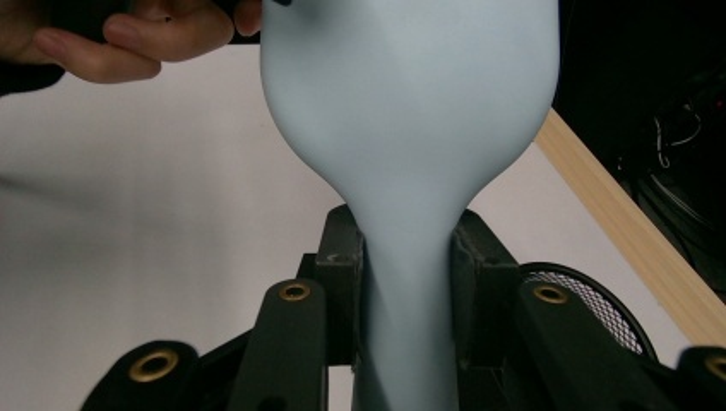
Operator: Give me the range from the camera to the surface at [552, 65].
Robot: It's about 8.4 cm away.
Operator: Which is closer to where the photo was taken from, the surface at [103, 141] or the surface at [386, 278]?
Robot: It's the surface at [386, 278].
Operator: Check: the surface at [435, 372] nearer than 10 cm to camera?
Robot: Yes.
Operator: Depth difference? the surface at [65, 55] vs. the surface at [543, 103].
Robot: About 5.3 cm.
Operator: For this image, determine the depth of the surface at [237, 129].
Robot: About 35.5 cm from the camera.
